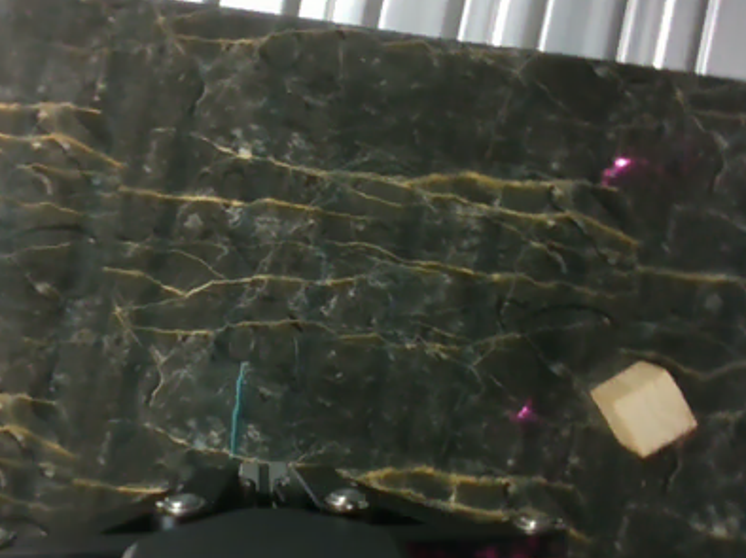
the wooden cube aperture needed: 1.3 in
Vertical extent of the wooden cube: 1.2 in
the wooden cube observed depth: 14.9 in
